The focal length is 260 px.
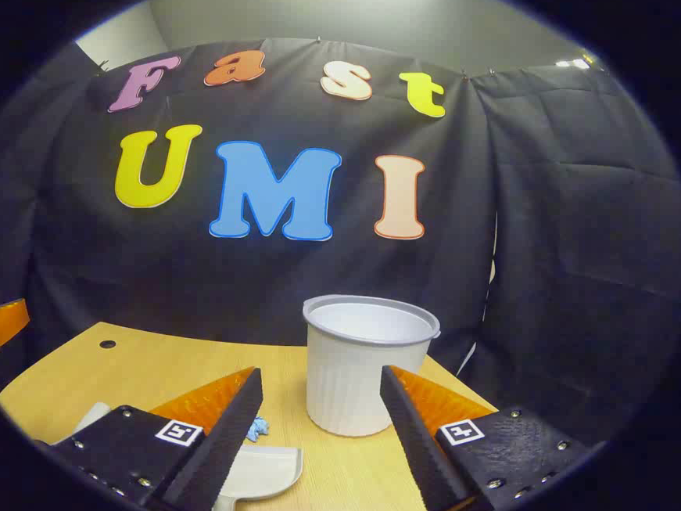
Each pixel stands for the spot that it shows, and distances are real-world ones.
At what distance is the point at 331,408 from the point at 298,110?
2.571 feet

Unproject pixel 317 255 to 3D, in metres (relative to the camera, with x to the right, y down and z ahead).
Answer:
(-0.059, 0.000, 0.651)

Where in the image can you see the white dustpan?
[261, 470]

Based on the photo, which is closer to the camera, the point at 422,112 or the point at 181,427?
the point at 181,427

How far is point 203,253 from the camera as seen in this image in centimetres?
57.4

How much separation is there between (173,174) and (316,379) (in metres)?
0.644

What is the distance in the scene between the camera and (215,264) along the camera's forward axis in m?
0.586

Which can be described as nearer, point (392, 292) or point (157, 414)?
point (157, 414)

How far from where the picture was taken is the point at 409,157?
0.674m

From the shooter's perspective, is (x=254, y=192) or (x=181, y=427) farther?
(x=254, y=192)

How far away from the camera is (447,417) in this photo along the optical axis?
0.261 feet

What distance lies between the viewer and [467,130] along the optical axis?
696 mm

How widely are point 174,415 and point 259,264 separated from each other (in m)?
0.569

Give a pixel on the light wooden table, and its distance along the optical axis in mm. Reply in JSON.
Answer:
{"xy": [150, 368], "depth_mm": 379}

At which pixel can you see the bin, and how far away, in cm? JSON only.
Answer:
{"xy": [364, 365], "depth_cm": 28.9}

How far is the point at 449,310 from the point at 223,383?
77.3cm

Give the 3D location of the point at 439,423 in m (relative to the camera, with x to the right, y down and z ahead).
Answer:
(0.043, 0.078, 0.075)

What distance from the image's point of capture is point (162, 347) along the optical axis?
477mm

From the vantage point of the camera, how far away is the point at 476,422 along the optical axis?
0.064 m

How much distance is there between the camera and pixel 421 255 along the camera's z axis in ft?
2.354
